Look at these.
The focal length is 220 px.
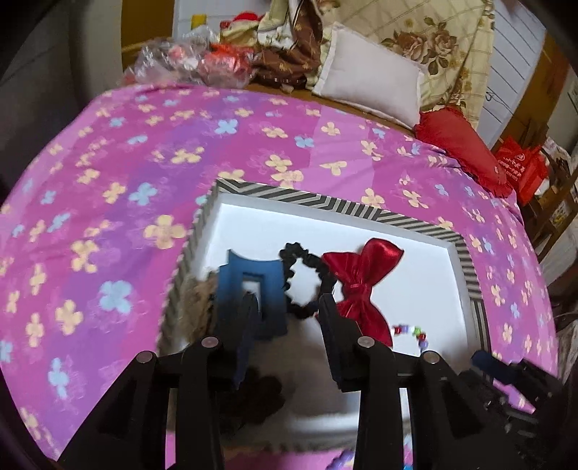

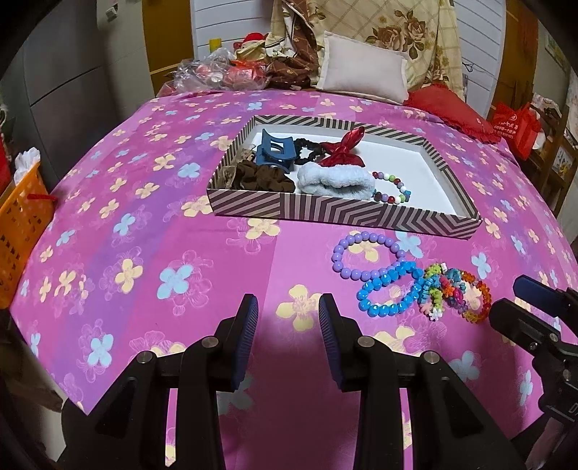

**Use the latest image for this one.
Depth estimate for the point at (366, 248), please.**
21.8 cm.

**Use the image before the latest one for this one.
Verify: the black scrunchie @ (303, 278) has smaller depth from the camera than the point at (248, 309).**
No.

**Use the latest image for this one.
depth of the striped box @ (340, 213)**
22.0 cm.

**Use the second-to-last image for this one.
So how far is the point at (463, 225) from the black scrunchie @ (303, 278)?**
34.5 cm.

